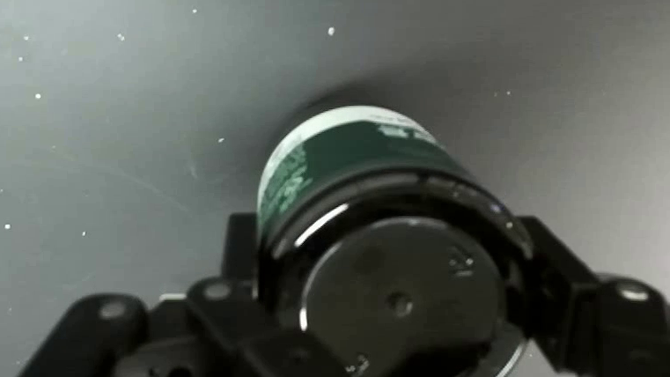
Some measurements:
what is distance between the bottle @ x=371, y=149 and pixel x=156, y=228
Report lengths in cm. The segment joining the bottle @ x=371, y=149 and pixel x=156, y=228 has a length of 14.1 centimetres.
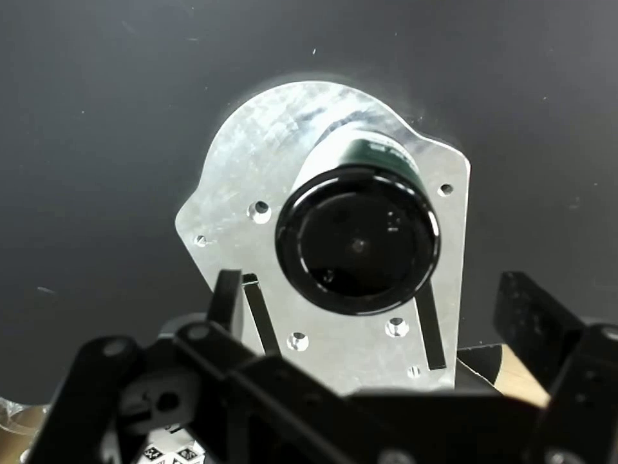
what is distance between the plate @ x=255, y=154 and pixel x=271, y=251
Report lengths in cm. The segment joining the plate @ x=255, y=154 and pixel x=271, y=251 has a length of 6.5 centimetres.
